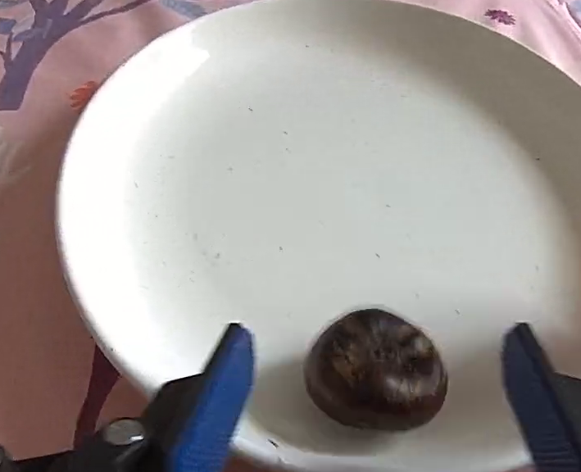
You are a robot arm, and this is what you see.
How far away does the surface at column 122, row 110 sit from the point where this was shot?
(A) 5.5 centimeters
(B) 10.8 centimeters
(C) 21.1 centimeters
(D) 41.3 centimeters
(C) 21.1 centimeters

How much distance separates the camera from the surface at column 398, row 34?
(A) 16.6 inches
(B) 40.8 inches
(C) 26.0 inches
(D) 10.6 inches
(D) 10.6 inches

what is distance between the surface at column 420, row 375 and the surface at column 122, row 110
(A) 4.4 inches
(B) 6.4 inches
(B) 6.4 inches

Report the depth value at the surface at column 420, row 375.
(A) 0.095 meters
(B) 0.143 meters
(B) 0.143 meters

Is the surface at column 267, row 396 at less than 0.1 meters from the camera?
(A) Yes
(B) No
(B) No

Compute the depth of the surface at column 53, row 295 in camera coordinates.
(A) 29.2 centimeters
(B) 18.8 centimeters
(B) 18.8 centimeters

